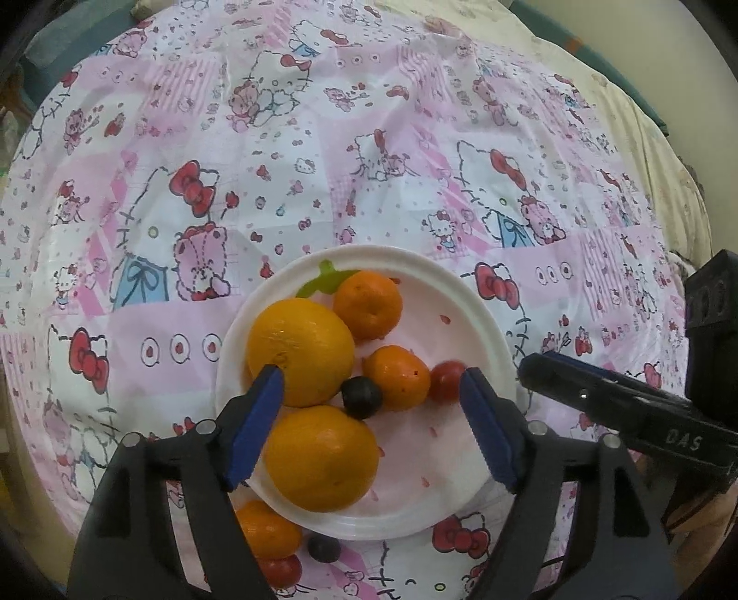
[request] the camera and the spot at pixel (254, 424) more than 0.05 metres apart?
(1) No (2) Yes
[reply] (2)
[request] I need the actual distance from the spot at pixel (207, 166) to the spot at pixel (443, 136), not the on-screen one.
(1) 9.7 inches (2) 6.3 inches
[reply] (1)
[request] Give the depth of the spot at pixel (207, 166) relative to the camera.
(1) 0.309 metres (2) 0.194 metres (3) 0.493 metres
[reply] (2)
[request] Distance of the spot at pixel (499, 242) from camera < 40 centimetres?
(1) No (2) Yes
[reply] (2)
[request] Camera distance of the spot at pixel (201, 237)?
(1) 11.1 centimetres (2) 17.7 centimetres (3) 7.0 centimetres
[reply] (2)
